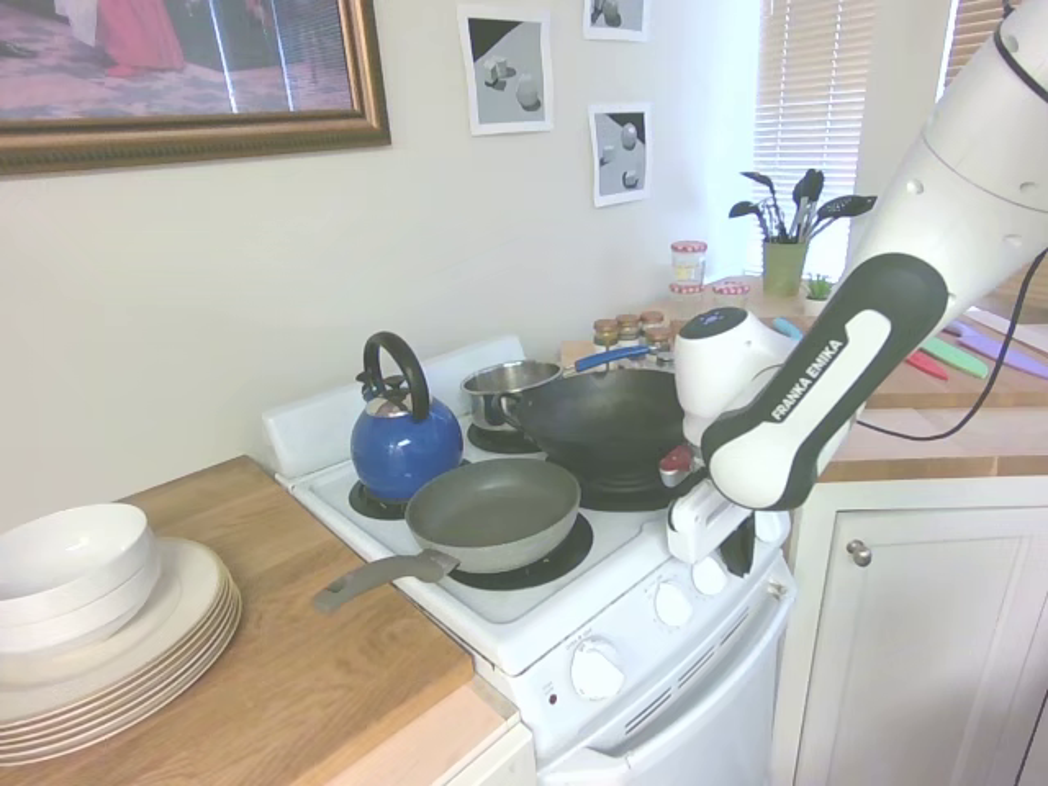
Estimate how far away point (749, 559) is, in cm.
77.9
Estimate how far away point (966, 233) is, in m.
0.398
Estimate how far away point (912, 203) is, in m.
0.415
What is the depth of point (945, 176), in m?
0.399
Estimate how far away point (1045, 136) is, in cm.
35.1
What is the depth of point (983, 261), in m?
0.401
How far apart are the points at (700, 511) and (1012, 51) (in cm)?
45.3
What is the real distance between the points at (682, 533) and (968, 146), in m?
0.429
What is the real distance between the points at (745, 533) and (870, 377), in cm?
35.8
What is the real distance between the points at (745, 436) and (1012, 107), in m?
0.271
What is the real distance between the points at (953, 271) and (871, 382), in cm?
8.7
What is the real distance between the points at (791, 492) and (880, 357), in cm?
13.6
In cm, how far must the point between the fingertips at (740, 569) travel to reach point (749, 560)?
2.1
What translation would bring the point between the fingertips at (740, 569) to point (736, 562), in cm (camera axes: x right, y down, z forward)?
-1.4, -1.4, -2.3
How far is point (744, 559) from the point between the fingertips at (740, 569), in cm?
3.1
